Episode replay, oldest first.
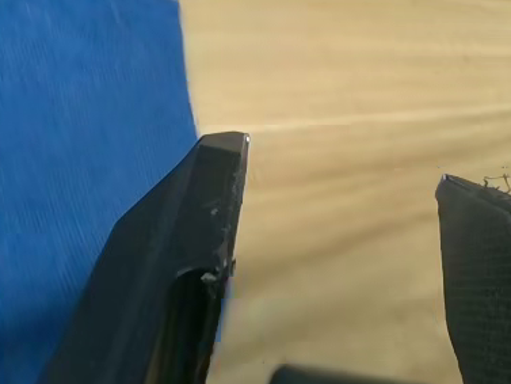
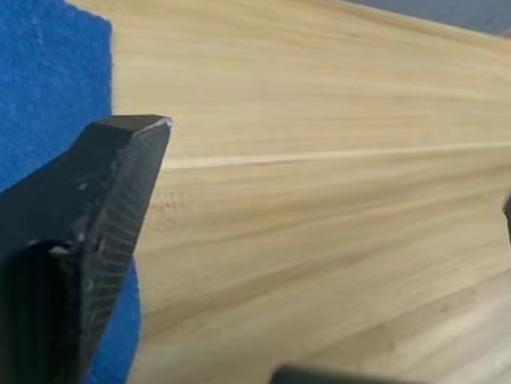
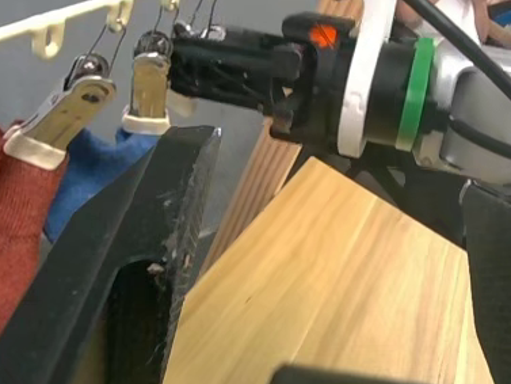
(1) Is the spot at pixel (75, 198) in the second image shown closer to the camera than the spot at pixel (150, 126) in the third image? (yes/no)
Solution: Yes
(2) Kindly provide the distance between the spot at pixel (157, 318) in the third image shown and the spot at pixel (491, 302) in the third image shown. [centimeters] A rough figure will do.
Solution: 5 cm
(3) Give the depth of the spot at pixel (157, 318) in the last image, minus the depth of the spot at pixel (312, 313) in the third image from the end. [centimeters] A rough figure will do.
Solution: -15 cm
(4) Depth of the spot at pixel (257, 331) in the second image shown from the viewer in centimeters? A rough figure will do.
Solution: 23 cm
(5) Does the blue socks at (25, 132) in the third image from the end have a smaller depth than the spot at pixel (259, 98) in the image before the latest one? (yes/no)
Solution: Yes
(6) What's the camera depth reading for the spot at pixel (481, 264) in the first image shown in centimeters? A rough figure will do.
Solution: 8 cm
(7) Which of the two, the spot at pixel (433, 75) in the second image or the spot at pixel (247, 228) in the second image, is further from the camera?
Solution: The spot at pixel (433, 75) in the second image
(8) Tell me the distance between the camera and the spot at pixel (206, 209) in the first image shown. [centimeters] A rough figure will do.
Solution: 7 cm
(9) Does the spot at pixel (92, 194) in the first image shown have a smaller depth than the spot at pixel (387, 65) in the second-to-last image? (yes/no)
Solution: Yes
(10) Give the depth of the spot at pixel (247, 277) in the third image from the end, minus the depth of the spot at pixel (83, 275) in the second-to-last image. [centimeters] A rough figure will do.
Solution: 14 cm
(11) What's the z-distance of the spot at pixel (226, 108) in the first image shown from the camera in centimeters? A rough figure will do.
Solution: 23 cm
